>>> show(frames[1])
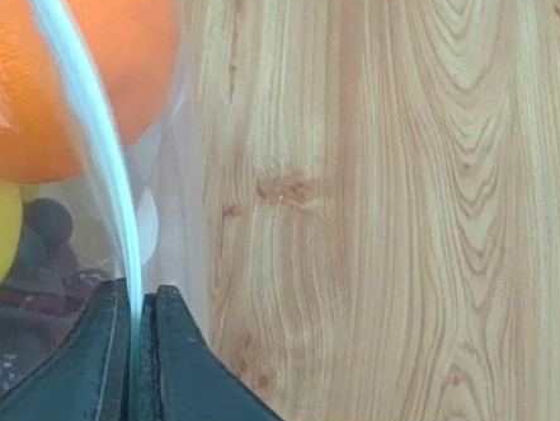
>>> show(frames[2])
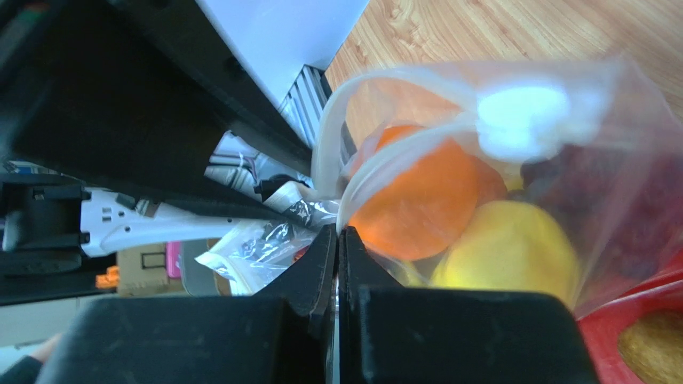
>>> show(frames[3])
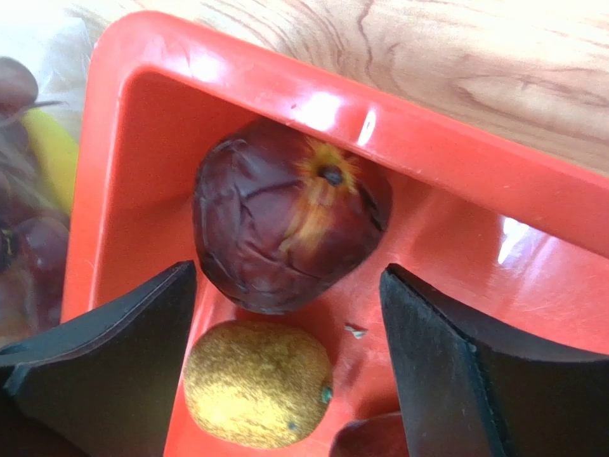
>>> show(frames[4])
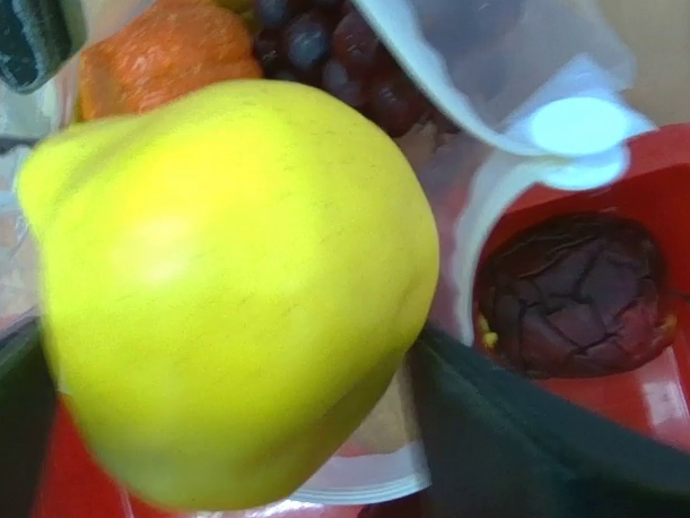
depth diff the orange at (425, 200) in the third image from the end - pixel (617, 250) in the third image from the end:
-0.08 meters
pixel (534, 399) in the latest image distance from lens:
0.10 meters
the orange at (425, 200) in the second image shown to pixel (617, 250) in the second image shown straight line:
0.19 meters
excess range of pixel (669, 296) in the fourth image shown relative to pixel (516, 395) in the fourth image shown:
0.17 meters
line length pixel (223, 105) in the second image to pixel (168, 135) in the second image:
0.02 meters
